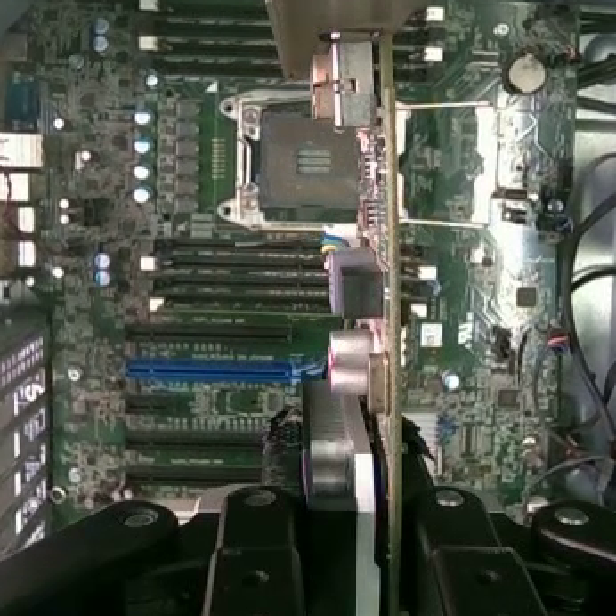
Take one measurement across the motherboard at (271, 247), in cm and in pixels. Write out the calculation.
Physical size ≈ 28.9 cm
Edges: (21, 253), (555, 242)
Size in the image = √((555 − 21)² + (253 − 242)²) = 534 px
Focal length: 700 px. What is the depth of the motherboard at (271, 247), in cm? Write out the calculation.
Depth = focal length × physical size / size in the image = 700 × 28.9 / 534 = 37.9 cm
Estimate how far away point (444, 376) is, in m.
0.392
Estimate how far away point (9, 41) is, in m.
0.347
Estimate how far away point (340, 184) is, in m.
0.380
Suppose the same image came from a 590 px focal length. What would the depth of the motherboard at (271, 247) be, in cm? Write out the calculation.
Depth = focal length × physical size / size in the image = 590 × 28.9 / 534 = 31.9 cm
